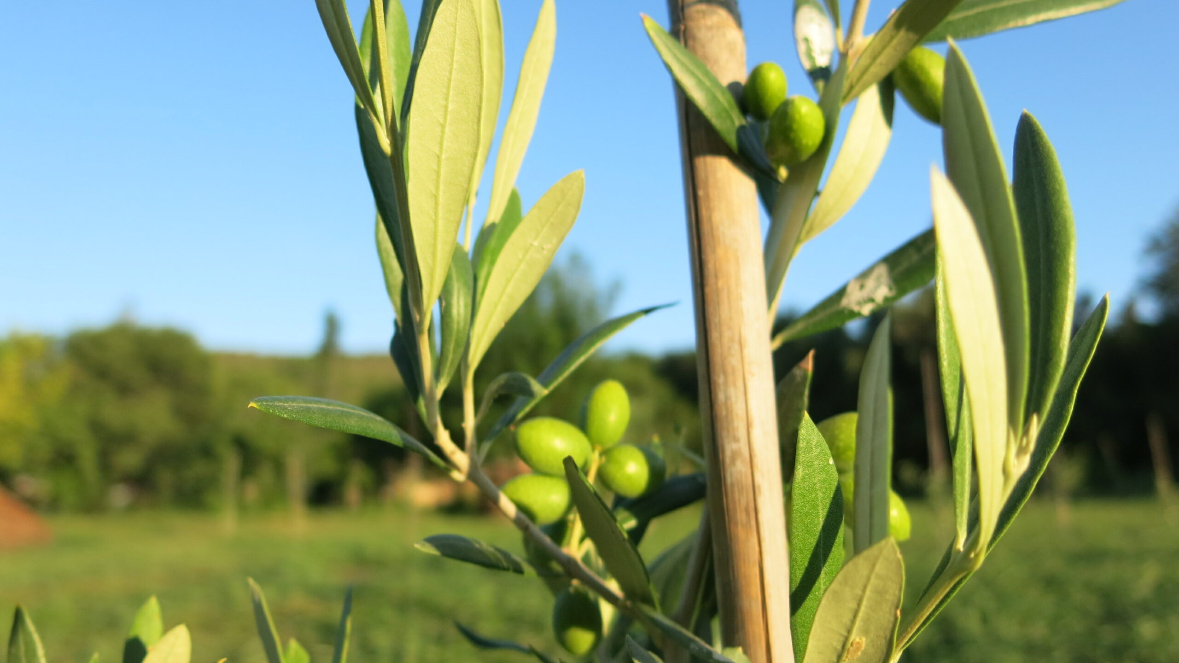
1. Given the sunlit leaf near (814, 530) and the green olive near (922, 82), return the one closer to the camera. Reply in plain English.
That would be the sunlit leaf.
2. Before I do anything, I need to know how wide the green olive near (922, 82) is. Reply in plain English.
0.5 inches wide.
